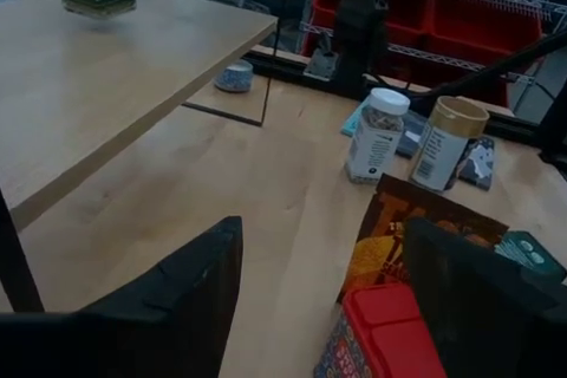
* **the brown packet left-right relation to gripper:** right
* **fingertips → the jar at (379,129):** 33.0 cm
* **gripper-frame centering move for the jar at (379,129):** right by 8.7 cm, then down by 4.7 cm
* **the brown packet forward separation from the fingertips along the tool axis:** 12.7 cm
